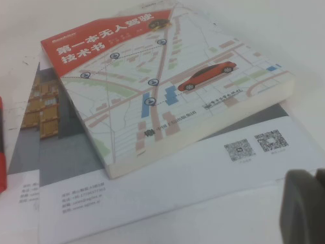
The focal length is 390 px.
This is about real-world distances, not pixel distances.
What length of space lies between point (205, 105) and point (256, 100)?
42 millimetres

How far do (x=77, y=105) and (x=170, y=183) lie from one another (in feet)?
0.402

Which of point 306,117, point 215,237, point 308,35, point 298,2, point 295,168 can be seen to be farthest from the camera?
point 298,2

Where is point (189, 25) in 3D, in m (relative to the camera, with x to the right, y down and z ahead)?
(0.030, -0.106, 0.432)

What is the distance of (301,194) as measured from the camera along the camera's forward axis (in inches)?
3.87

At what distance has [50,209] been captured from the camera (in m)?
0.292

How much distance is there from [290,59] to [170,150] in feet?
0.546

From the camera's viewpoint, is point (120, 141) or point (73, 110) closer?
point (120, 141)

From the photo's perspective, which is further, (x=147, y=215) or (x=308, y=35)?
(x=308, y=35)

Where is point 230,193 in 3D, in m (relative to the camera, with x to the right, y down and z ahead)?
(0.048, 0.051, 0.277)

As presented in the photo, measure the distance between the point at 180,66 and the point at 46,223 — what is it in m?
0.187

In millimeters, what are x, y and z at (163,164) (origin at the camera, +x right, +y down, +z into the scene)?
(1, 34, 308)

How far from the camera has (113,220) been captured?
0.275 metres

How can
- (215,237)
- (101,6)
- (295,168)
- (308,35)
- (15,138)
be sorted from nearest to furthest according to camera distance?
(215,237) < (295,168) < (15,138) < (308,35) < (101,6)

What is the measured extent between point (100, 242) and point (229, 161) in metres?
0.112

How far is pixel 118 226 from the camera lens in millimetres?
271

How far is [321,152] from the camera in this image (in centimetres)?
29.3

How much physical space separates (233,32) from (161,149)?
0.204m

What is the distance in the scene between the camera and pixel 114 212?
0.281 m

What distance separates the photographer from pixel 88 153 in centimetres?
33.1

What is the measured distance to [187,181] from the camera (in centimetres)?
29.1

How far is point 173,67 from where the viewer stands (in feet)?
1.235

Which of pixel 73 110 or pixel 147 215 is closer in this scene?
pixel 147 215
